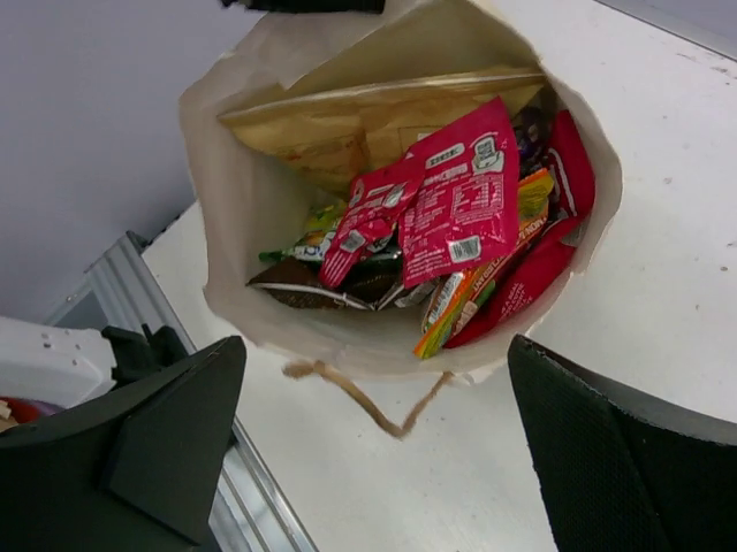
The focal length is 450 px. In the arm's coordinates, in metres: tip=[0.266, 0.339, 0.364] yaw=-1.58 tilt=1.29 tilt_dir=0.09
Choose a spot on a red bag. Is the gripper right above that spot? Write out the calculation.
Red bag: pixel (548, 258)
Going straight down, the gripper lands at: (485, 428)
Offset right in the picture ~ 0.067 m
Offset up in the picture ~ 0.080 m
Picture right, in the arm's axes = (cos(yaw), sin(yaw)) = (cos(-1.58), sin(-1.58)) = (-0.009, -1.000)
Picture up, in the arm's axes = (-sin(yaw), cos(yaw)) = (1.000, -0.009)
Move = offset right * picture right + offset up * picture up = 0.067 * (-0.009, -1.000) + 0.080 * (1.000, -0.009) = (0.079, -0.068) m
Goal = tip + move = (0.266, 0.339) + (0.079, -0.068) = (0.345, 0.271) m
Distance to move = sqrt(0.079**2 + (-0.068)**2) = 0.104 m
Lined up (within 0.02 m)? 0.104 >= 0.02, so no
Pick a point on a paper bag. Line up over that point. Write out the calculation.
Paper bag: pixel (426, 46)
Going straight down, the gripper lands at: (485, 428)
Offset right in the picture ~ 0.011 m, ignoring height (the point only appears left of the landing spot because of the viewpoint)
Offset up in the picture ~ 0.203 m
Picture right, in the arm's axes = (cos(yaw), sin(yaw)) = (cos(-1.58), sin(-1.58)) = (-0.009, -1.000)
Picture up, in the arm's axes = (-sin(yaw), cos(yaw)) = (1.000, -0.009)
Move = offset right * picture right + offset up * picture up = 0.011 * (-0.009, -1.000) + 0.203 * (1.000, -0.009) = (0.203, -0.013) m
Goal = tip + move = (0.266, 0.339) + (0.203, -0.013) = (0.469, 0.326) m
Distance to move = sqrt(0.203**2 + (-0.013)**2) = 0.203 m
Already lined up (within 0.02 m)? 0.203 >= 0.02, so no
